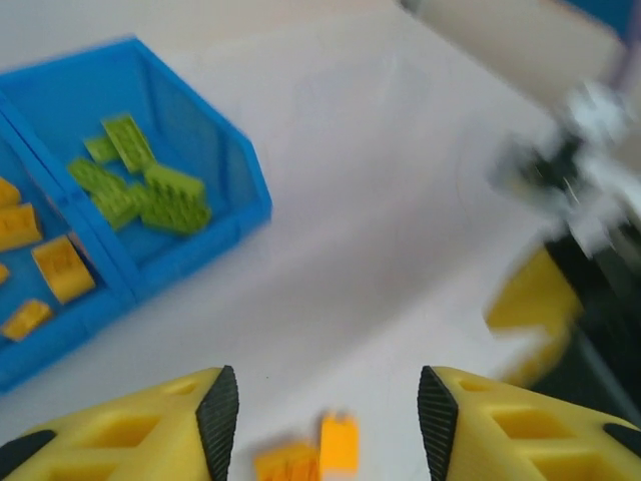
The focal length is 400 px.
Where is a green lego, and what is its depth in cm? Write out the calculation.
Position in the image: (103, 152)
Edge pixels: (90, 154), (112, 144)
Size in the image = sqrt((112 - 90)**2 + (154 - 144)**2) = 24 px
True size ~ 2.6 cm
Depth = focal length * true size / size in the image = 400 * 2.6 / 24 = 43.3 cm
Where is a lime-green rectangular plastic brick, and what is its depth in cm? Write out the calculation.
Position in the image: (130, 142)
Edge pixels: (116, 150), (143, 134)
Size in the image = sqrt((143 - 116)**2 + (150 - 134)**2) = 31 px
True size ~ 3.5 cm
Depth = focal length * true size / size in the image = 400 * 3.5 / 31 = 45.2 cm
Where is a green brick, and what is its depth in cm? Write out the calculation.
Position in the image: (176, 215)
Edge pixels: (143, 208), (209, 223)
Size in the image = sqrt((209 - 143)**2 + (223 - 208)**2) = 68 px
True size ~ 7.0 cm
Depth = focal length * true size / size in the image = 400 * 7.0 / 68 = 41.2 cm
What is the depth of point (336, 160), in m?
0.527
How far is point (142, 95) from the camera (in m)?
0.459
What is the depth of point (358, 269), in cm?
43.5
